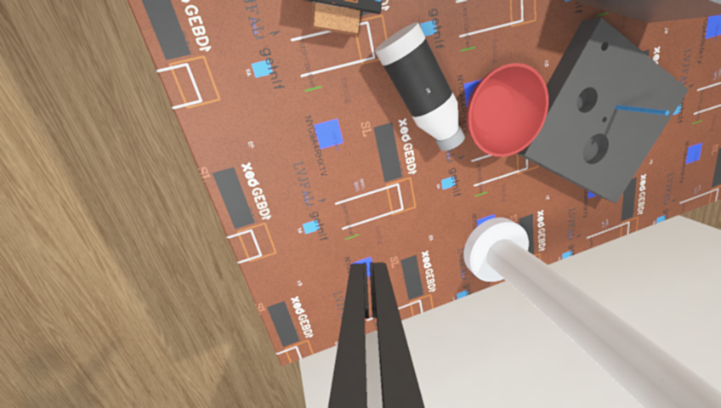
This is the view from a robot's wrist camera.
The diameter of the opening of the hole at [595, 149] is 0.040 m.
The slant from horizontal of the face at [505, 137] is 48 deg.
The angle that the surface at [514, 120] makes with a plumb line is 51 deg.
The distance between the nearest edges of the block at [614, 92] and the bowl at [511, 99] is 0.006 m.
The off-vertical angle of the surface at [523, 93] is 42 deg.
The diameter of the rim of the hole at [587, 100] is 0.030 m.
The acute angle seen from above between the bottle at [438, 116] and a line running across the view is 56 deg.
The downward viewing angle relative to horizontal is 64 deg.
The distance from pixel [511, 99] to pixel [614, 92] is 0.129 m.
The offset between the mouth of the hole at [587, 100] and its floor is 0.017 m.
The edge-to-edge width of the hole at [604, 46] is 0.010 m.
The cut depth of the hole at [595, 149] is 0.013 m.
